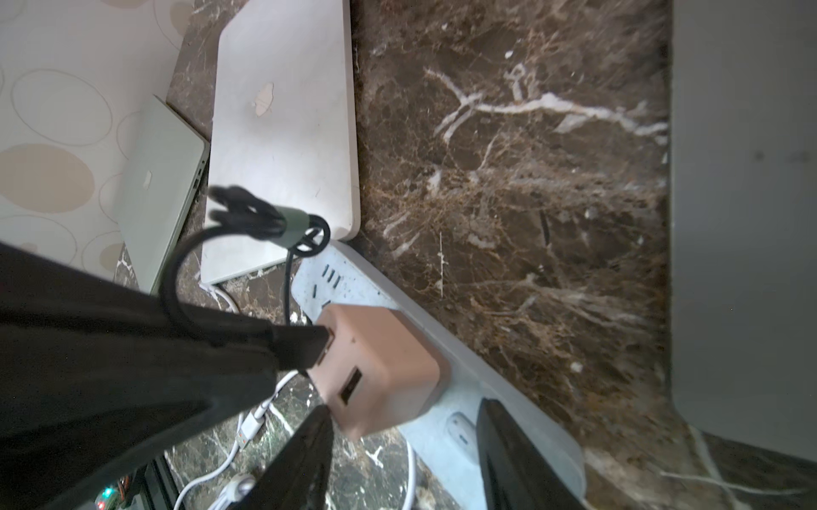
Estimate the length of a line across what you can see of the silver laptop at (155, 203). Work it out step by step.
True span ≈ 22.0 cm
Edges: (135, 276), (179, 116)
Span in pixels = √((179 - 135)² + (276 - 116)²) = 166 px
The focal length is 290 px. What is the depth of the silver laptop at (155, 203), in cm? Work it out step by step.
Depth = focal length × true span / span in pixels = 290 × 22.0 / 166 = 38.4 cm
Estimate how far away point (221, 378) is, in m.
0.07
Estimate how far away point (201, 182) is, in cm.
36.1
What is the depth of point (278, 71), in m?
0.27
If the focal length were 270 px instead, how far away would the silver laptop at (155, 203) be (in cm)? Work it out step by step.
Depth = focal length × true span / span in pixels = 270 × 22.0 / 166 = 35.8 cm
